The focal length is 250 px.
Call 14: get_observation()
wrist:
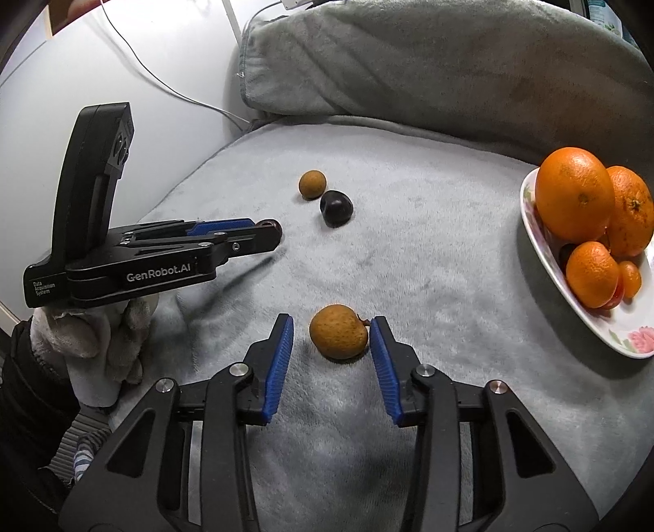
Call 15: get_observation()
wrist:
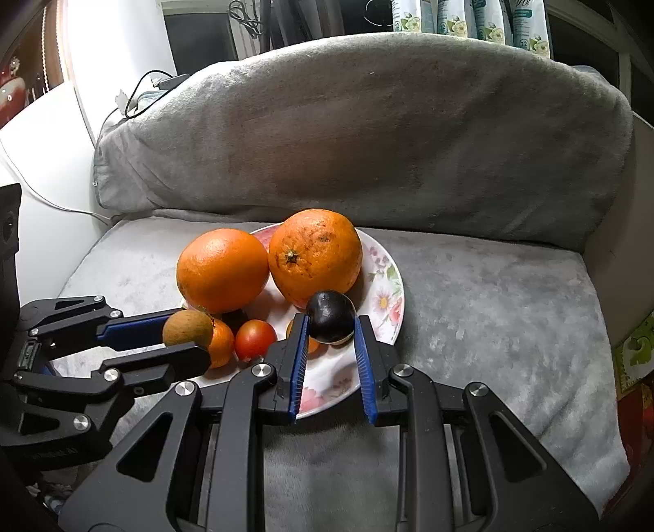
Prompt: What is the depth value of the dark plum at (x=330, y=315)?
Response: roughly 11.6 cm

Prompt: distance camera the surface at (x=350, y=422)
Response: roughly 13.1 cm

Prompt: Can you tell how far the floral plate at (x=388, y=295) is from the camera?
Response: roughly 16.7 cm

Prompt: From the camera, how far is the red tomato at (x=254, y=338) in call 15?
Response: roughly 15.6 cm

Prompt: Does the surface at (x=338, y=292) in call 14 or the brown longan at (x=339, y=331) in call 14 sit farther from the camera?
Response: the surface at (x=338, y=292) in call 14

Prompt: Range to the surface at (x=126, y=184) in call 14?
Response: roughly 28.2 cm

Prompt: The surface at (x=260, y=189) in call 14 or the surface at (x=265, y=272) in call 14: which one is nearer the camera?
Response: the surface at (x=265, y=272) in call 14

